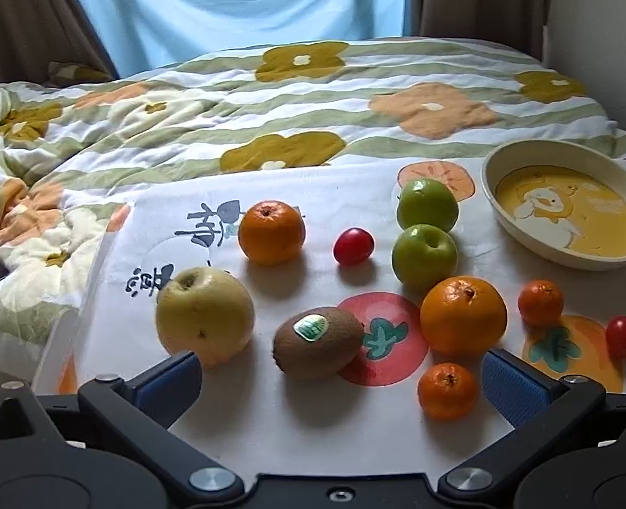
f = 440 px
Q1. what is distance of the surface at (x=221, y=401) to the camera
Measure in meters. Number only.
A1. 0.291

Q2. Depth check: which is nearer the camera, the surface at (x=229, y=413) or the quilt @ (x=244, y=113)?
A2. surface at (x=229, y=413)

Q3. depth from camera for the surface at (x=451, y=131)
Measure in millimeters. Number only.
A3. 879

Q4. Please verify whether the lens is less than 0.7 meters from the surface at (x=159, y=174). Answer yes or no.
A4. No

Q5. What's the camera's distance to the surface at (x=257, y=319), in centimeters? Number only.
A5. 34.1

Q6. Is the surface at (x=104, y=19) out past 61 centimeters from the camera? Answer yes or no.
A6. Yes

